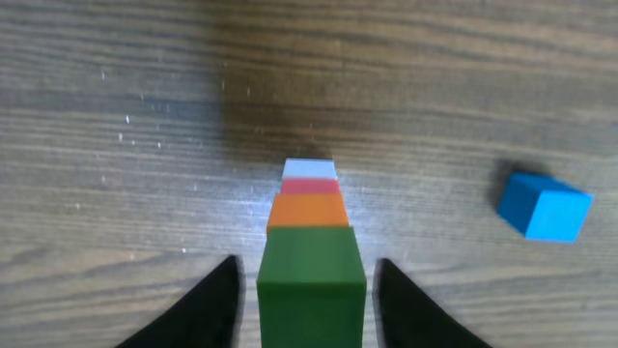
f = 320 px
(1) Is the blue cube at (544, 209) to the gripper's left or to its right? Tell me briefly.
Solution: My answer: right.
(2) Would a 3 cm advance of the TCP along its approach vector fall short of the pale cube at (309, 169)? Reply YES or NO.
Solution: YES
(3) Can you tell how far the orange cube at (308, 209) is from the camera (cm)? Tell me briefly.
Solution: I'd estimate 11.2 cm.
(4) For the green cube at (311, 280), what's the left/right correction for the gripper (cm)? Tell me briefly.
Solution: About 0.1 cm to the right, I think.
(5) Tell me whether the jaws would still fall short of the blue cube at (544, 209) once pushed 4 cm along their axis. Reply YES or NO.
Solution: YES
